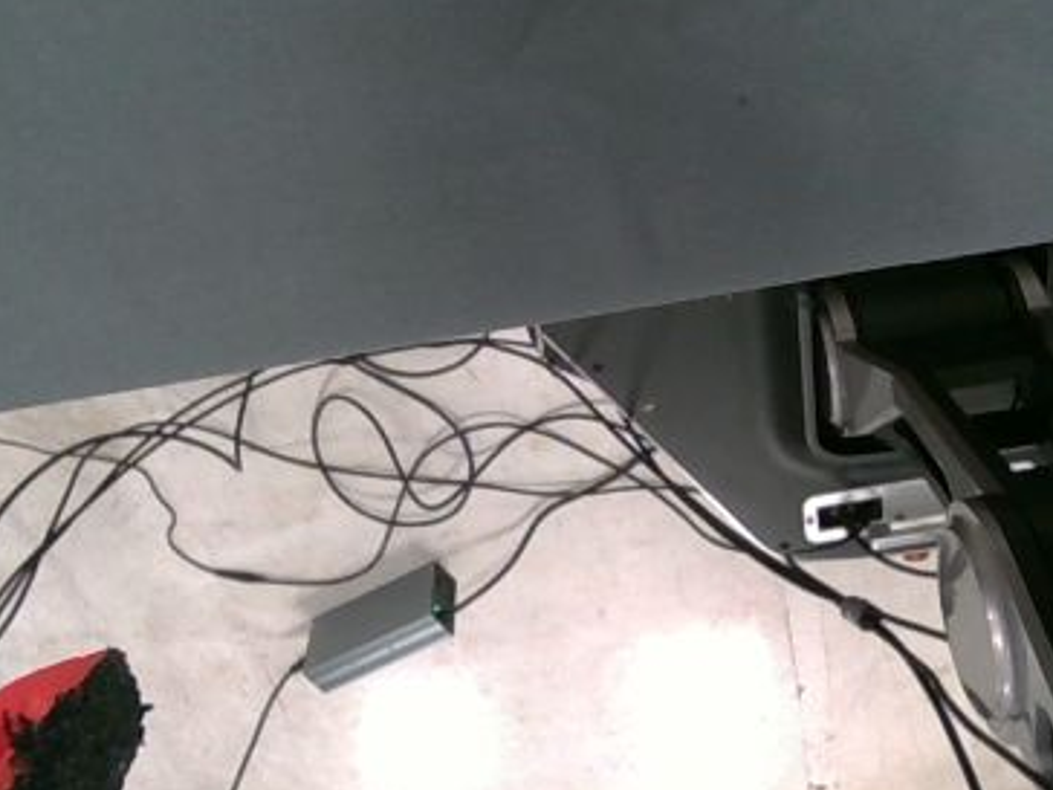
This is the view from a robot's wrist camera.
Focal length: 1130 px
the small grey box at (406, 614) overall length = 19 cm
